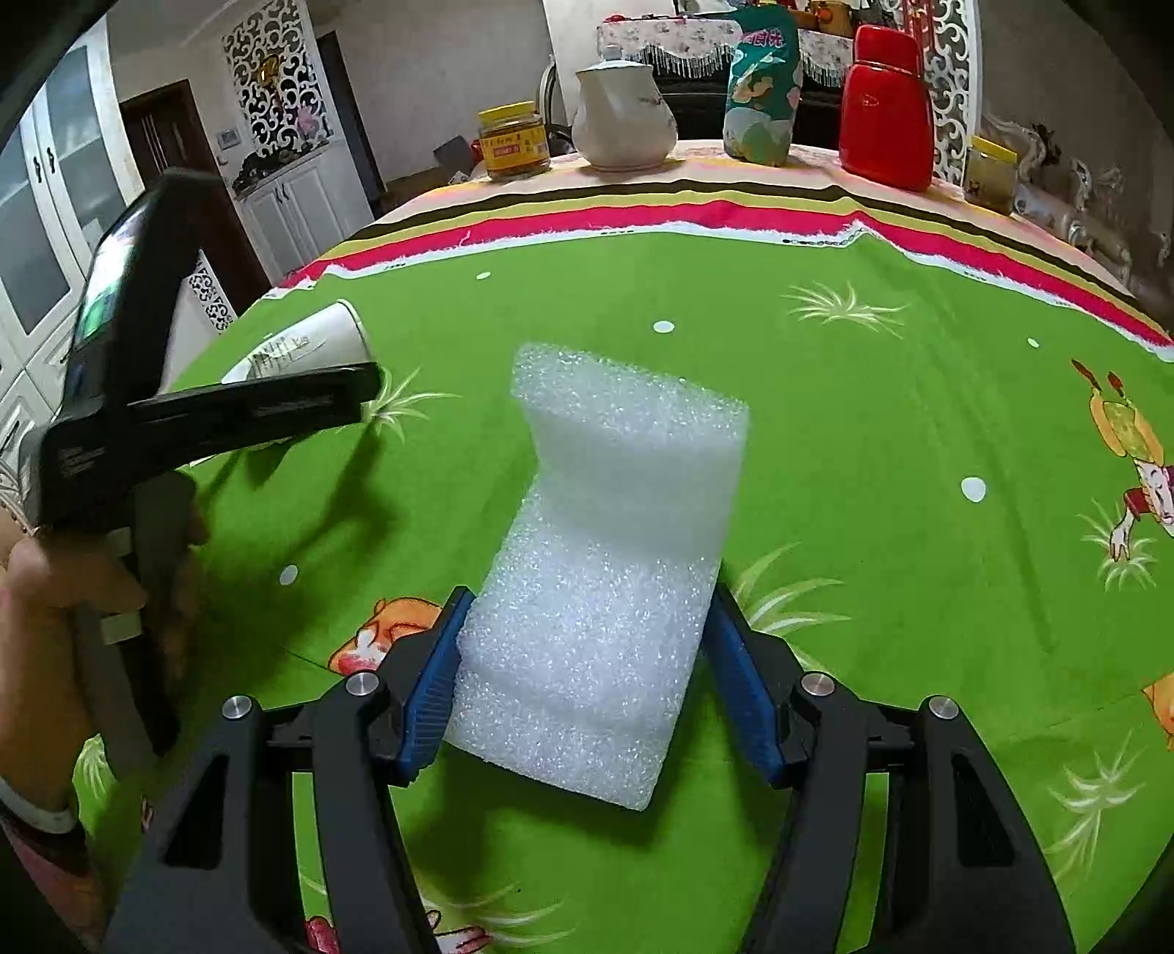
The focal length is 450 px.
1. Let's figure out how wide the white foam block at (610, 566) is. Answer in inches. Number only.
2.0
